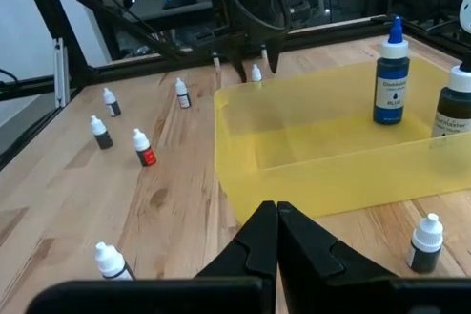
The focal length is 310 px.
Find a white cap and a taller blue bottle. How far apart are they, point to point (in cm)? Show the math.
White cap: pixel (427, 239), depth ≈ 20.0 cm
Taller blue bottle: pixel (391, 69), depth ≈ 34.8 cm
Difference in the image plane ≈ 16.0 cm
Depth difference = 34.8 - 20.0 = 14.8 cm
Total distance = √(difference in the image plane² + depth difference²) = √(16.0² + 14.8²) = 21.8 cm
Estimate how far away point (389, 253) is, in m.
0.235
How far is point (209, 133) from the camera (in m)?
0.444
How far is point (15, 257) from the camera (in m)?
0.302
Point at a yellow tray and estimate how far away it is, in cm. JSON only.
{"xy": [406, 163], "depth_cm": 24.8}
